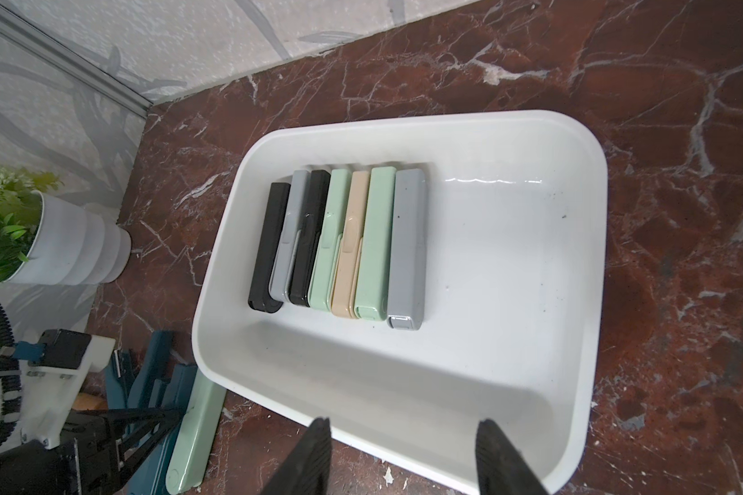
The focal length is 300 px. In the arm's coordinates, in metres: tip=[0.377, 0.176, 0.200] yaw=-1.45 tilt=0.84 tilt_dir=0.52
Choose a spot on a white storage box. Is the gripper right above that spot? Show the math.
White storage box: at (498, 359)
Where the gripper would land: (488, 385)
Gap right in the image ≈ 0.010 m
Gap up in the image ≈ 0.020 m
Image right, in the arm's axes = (cos(yaw), sin(yaw)) = (cos(-1.45), sin(-1.45)) = (0.121, -0.993)
Image up, in the arm's axes = (-sin(yaw), cos(yaw)) = (0.993, 0.121)
Move = gap right × image right + gap up × image up = 0.010 × (0.121, -0.993) + 0.020 × (0.993, 0.121) = (0.021, -0.008) m
Target = tip + move = (0.377, 0.176) + (0.021, -0.008) = (0.398, 0.168) m
Distance to move = √(0.021² + (-0.008)²) = 0.022 m
Lined up (within 0.02 m)? 0.022 ≥ 0.02, so no
